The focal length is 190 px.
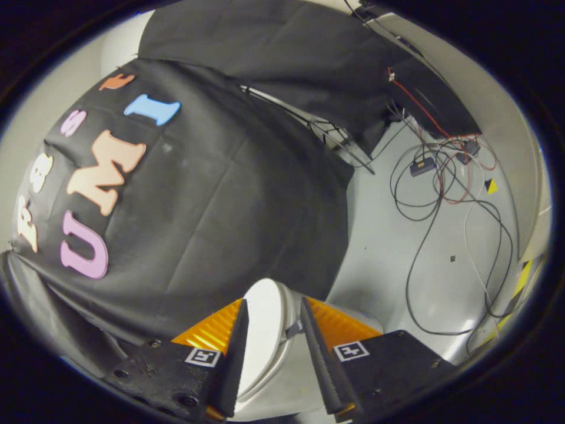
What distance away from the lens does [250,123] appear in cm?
64.4

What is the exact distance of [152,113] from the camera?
553 millimetres

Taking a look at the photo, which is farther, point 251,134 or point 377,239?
point 251,134

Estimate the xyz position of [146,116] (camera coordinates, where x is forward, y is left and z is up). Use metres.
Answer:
(0.547, 0.579, 0.477)

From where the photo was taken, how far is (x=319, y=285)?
2.141ft

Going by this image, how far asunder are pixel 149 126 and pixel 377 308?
1.058 meters

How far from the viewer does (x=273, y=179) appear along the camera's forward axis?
65.5 centimetres

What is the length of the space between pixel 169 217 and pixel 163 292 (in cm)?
35.7

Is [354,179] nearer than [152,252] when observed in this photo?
No

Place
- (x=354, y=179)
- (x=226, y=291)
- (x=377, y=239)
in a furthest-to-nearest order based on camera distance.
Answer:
(x=354, y=179), (x=226, y=291), (x=377, y=239)

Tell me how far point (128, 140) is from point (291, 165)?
70.9 centimetres

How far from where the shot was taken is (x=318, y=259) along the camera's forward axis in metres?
0.672

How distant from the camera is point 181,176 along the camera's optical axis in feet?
1.944

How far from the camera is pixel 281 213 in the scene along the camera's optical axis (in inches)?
25.98

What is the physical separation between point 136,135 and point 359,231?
990 millimetres

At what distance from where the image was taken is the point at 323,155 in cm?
77.0

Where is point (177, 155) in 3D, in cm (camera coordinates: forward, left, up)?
(59.0, 38.3, 24.0)

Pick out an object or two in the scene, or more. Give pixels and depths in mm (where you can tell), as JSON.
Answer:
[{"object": "grey floor", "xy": [388, 247], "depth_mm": 475}, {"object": "white toilet lid", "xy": [263, 329]}, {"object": "black cloth wall", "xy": [223, 194], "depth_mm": 618}]
